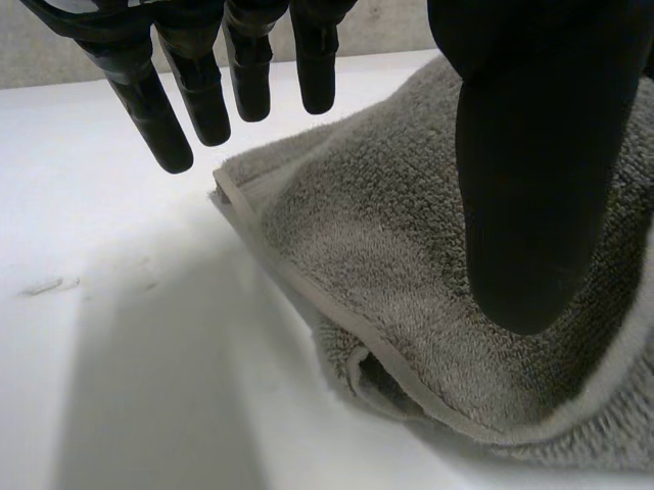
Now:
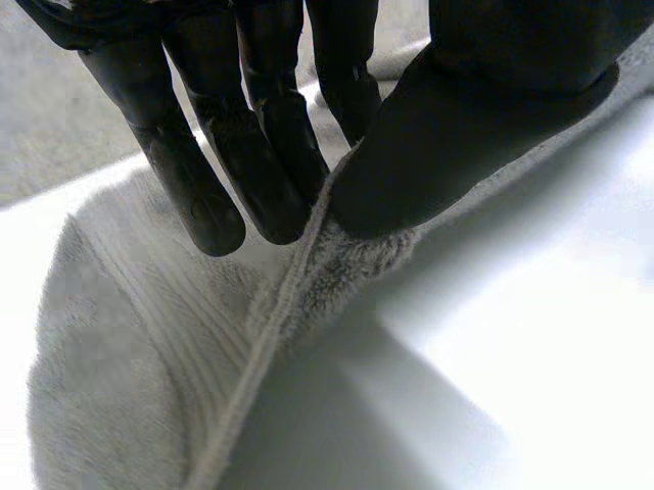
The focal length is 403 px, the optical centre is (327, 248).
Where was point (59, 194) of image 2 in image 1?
[98, 87]
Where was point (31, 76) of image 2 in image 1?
out of view
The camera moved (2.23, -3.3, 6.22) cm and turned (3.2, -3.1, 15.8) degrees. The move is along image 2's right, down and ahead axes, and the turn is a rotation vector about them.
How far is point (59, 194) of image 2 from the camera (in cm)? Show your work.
In image 1: (98, 87)
Lens distortion: small
Without the rotation = (98, 87) rotated by (-3.2, 3.1, -15.8) degrees = (99, 179)
Disparity in x = 99 − 59 = 40 px
Pixels from centre = 99 − 327 = -228 px
Depth = (focal length × move right − pixels from centre × move ahead) ÷ disparity = (403 × 2.23 − (-228) × 6.22) ÷ 40 = (898.69 − (-1418.16)) ÷ 40 = 2316.85 ÷ 40 = 57.9 cm
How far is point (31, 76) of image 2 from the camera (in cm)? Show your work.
In image 1: out of view, so can't triangulate
Depth ≈ 55.0 cm
